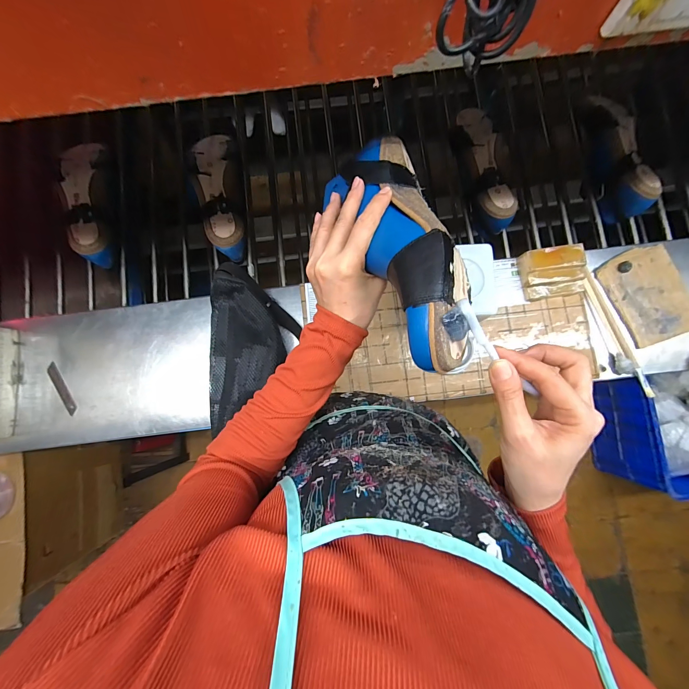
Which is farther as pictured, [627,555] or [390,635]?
[627,555]

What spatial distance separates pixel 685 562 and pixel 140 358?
206.6 centimetres

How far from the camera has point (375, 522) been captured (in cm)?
17.9

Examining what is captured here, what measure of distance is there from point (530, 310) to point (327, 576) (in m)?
0.561

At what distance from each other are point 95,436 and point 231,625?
1.939ft

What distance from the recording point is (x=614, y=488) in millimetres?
1293

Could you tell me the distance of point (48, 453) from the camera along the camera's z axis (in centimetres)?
69.4

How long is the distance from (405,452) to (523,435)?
0.085m

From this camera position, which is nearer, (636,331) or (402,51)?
(402,51)

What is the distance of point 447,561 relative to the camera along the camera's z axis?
19.0 centimetres

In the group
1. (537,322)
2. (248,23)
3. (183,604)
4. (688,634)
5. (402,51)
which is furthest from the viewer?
(688,634)

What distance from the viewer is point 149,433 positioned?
22.11 inches

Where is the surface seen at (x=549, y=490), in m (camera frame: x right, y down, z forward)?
(0.150, 0.107, 0.233)

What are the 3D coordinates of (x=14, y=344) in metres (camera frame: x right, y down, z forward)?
(-0.603, 0.000, 0.584)

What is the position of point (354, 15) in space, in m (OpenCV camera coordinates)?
(0.006, -0.190, 0.184)

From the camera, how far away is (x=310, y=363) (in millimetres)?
322

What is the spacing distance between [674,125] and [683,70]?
10.0 cm

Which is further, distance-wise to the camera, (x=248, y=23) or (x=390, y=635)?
(x=248, y=23)

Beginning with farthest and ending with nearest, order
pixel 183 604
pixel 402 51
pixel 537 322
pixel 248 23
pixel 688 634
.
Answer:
pixel 688 634
pixel 537 322
pixel 402 51
pixel 248 23
pixel 183 604

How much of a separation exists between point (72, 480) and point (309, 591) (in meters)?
0.896

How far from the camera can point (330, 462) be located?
24.1 centimetres

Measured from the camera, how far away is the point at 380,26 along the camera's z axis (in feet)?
0.634

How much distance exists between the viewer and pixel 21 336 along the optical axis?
59.4cm
